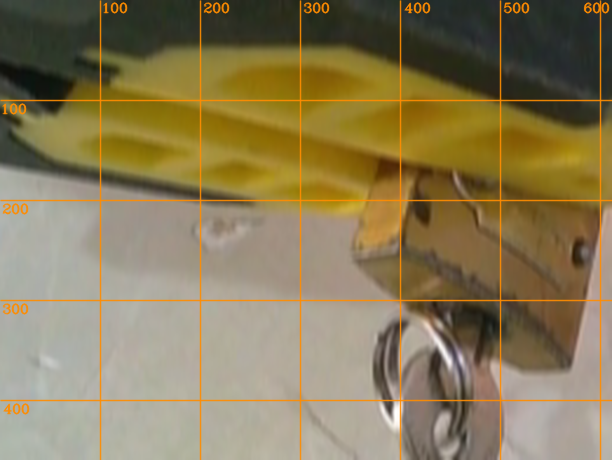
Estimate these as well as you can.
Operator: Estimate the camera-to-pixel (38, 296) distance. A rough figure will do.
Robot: 154 millimeters.
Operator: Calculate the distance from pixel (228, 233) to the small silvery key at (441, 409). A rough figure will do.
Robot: 70 millimeters.
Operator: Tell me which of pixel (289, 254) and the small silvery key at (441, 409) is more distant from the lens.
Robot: Pixel (289, 254).
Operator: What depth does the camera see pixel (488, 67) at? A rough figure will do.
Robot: 60 millimeters.
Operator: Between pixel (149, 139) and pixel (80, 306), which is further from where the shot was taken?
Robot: Pixel (80, 306).
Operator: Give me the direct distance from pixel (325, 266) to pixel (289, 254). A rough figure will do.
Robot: 6 millimeters.
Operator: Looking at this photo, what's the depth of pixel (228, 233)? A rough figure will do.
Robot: 162 millimeters.
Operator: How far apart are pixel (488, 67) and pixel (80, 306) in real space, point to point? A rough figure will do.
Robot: 108 millimeters.
